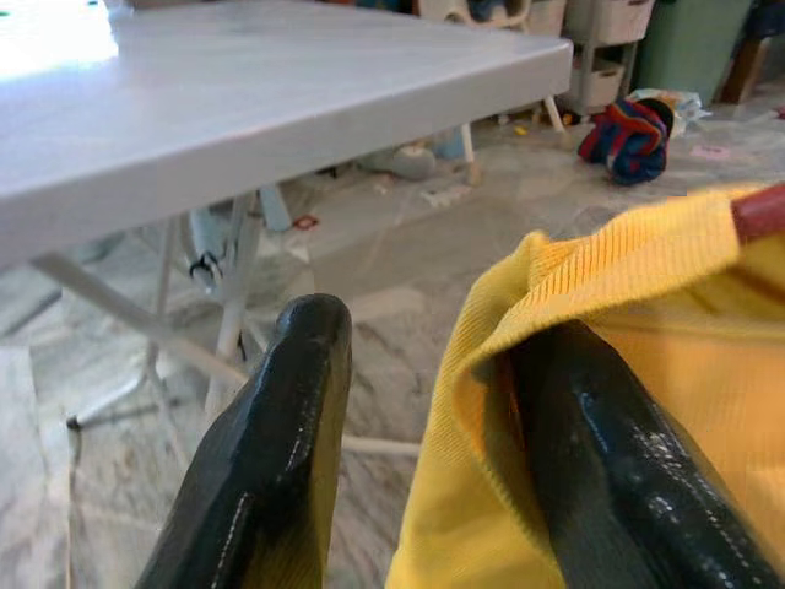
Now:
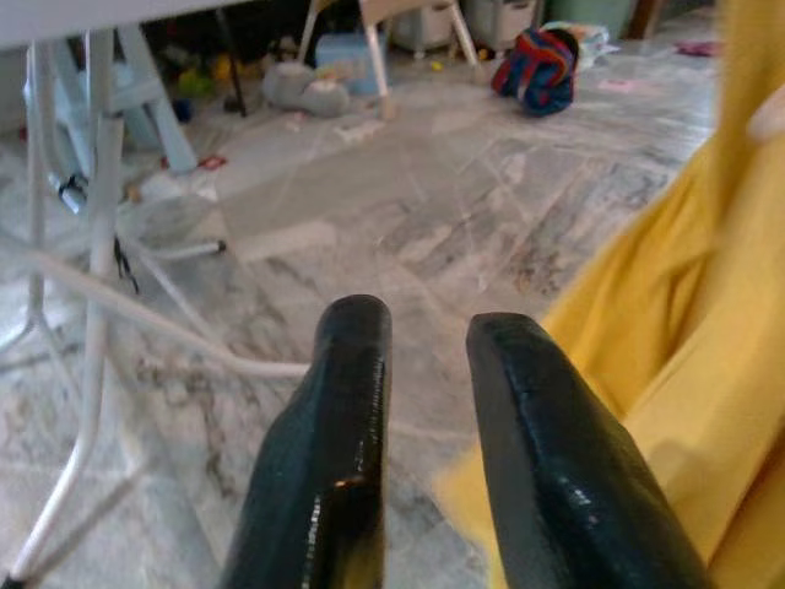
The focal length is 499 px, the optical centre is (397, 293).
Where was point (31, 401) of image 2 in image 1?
[136, 453]
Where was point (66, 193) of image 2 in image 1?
[196, 271]
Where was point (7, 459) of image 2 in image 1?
[114, 510]
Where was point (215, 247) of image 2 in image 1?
hidden
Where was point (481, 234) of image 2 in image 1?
hidden
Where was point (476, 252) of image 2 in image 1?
hidden
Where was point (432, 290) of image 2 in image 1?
hidden
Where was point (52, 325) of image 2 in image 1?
[160, 379]
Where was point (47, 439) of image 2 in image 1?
[149, 493]
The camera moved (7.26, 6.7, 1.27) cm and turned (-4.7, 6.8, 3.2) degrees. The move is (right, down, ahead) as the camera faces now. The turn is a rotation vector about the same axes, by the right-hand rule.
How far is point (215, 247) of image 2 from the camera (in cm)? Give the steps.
Match in image 1: hidden, so can't triangulate
Depth by eye ≈ 120.8 cm
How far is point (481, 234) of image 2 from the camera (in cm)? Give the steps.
Match in image 1: hidden, so can't triangulate
Depth by eye ≈ 128.3 cm
